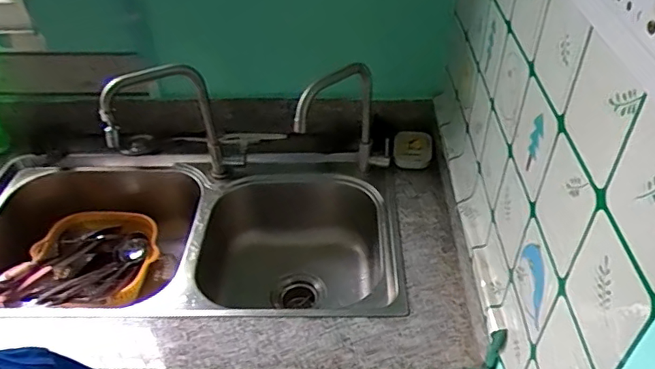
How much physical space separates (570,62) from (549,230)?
162 millimetres

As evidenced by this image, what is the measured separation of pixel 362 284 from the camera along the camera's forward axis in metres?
1.07

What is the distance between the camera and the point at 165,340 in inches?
30.18

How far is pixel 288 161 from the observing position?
1.11 metres

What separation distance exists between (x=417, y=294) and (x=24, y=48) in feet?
2.97

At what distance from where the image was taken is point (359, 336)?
76.6 cm

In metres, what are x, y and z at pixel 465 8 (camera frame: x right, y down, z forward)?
(0.234, -0.296, 0.912)

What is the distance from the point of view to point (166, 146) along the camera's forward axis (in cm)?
114.5

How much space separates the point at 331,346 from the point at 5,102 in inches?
35.36

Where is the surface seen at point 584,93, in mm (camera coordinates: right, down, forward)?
(221, -78, 460)

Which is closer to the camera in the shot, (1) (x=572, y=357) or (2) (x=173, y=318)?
(1) (x=572, y=357)

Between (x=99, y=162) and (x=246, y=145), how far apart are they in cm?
32.1

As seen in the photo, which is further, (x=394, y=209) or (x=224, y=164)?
(x=224, y=164)

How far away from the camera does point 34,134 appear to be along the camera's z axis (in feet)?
3.97

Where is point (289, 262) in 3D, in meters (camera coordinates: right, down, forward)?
(-0.081, 0.165, 1.114)

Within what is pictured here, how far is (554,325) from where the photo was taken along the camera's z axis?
52.1 cm

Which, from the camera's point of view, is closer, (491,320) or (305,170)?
(491,320)

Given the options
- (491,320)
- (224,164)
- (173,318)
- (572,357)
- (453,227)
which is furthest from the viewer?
(224,164)

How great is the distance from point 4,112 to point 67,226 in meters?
0.29

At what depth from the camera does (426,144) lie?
1080 millimetres

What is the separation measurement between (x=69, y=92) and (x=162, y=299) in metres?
0.54

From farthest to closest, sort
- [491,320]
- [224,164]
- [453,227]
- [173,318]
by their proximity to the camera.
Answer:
1. [224,164]
2. [453,227]
3. [173,318]
4. [491,320]

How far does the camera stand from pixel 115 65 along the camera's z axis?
3.580 feet
